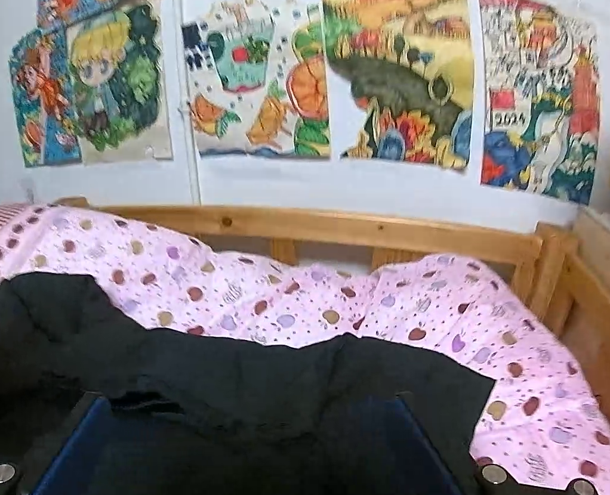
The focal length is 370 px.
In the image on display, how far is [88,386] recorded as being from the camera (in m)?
0.241

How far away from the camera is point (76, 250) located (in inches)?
16.42

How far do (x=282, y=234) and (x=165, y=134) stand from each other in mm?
316

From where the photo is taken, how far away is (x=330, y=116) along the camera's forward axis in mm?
621

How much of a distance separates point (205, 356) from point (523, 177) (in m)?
0.613

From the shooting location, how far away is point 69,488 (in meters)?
0.065

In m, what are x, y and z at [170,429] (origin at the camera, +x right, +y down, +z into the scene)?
(-0.089, 0.123, 0.218)

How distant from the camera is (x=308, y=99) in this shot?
0.615 m

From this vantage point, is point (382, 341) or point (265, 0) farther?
point (265, 0)

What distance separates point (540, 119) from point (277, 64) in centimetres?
47.5

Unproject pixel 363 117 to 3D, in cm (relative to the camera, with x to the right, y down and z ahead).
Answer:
(10.7, -22.5, 61.3)

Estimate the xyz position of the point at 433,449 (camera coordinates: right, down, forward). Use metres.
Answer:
(0.036, 0.052, 0.084)

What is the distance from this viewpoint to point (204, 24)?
0.582m

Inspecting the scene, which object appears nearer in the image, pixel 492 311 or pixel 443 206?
pixel 492 311

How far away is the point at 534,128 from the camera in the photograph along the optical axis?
545mm

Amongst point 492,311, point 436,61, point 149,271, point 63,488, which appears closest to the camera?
point 63,488

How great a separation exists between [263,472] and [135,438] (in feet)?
0.294

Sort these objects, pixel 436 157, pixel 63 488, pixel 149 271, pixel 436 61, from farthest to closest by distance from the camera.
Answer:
pixel 436 157
pixel 436 61
pixel 149 271
pixel 63 488

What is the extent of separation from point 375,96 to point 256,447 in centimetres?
56.2

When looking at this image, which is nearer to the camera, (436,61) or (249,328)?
(249,328)

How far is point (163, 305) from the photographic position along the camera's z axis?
39.4 cm

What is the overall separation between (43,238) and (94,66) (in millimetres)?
465

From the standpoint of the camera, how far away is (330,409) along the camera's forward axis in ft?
0.806
